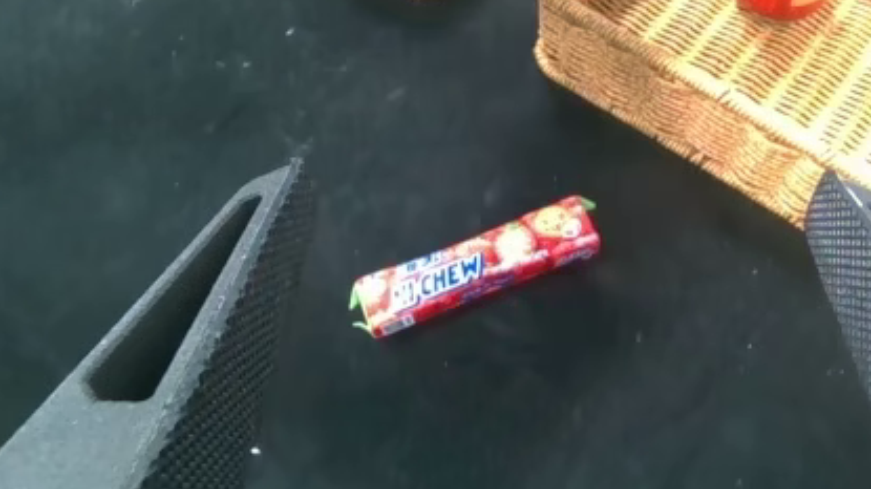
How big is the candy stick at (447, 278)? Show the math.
Real span ≈ 12.8 cm
Edges: (361, 312), (594, 222)
Span in the image = √((594 − 361)² + (312 − 222)²) = 250 px
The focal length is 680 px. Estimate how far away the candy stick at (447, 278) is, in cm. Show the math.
Depth = focal length × real span / span in the image = 680 × 12.8 / 250 = 34.8 cm
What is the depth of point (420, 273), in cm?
34.9
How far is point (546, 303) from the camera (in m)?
0.360
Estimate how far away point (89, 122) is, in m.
0.432
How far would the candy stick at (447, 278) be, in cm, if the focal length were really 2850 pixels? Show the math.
Depth = focal length × real span / span in the image = 2850 × 12.8 / 250 = 145.9 cm
